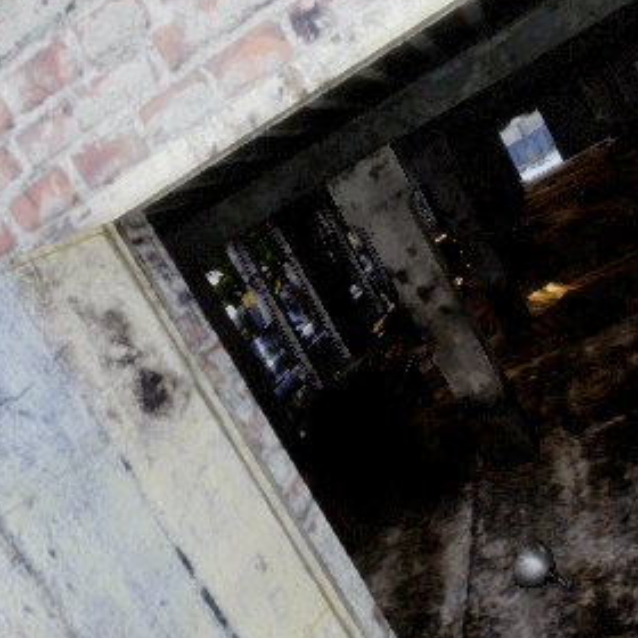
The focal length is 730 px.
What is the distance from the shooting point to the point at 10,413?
7.44ft

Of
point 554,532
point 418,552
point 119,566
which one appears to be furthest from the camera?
point 418,552

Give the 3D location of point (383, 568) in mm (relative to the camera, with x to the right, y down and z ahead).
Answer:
(721, 2735, 7788)

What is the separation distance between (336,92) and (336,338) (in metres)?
7.40

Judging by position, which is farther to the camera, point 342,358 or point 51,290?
point 342,358

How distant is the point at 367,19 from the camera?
2389mm

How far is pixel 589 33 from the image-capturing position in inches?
491

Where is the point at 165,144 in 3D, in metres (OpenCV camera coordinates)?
(-0.55, -0.62, 2.69)

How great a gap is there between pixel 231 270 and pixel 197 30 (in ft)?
68.0

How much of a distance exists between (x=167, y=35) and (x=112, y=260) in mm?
811

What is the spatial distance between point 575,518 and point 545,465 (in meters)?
1.36

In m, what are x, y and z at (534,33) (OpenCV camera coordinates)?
(2.15, -2.80, 7.27)

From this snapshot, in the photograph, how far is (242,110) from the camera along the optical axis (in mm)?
2571

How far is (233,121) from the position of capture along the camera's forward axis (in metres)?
2.59

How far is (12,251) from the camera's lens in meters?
2.97

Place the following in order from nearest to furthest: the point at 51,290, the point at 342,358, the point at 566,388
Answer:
the point at 51,290 < the point at 566,388 < the point at 342,358

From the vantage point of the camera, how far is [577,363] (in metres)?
10.6

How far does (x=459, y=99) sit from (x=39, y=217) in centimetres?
573

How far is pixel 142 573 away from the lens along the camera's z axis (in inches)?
93.9

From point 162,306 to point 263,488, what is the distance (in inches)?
31.9

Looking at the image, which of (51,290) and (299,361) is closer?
(51,290)

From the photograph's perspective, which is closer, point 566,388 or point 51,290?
point 51,290

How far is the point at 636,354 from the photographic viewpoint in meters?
9.66
